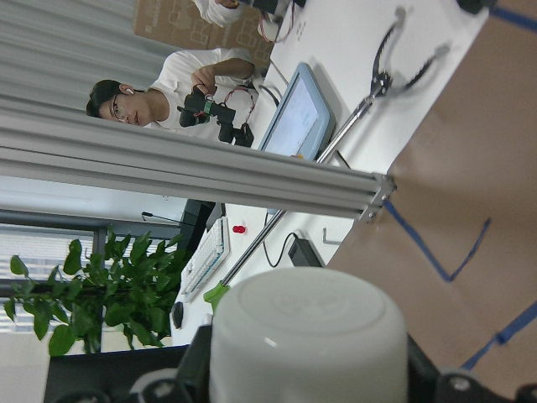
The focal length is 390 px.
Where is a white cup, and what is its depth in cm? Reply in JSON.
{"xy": [312, 335], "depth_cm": 10.1}
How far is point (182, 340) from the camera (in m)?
1.51
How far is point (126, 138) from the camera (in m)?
0.36
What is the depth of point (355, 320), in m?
0.11
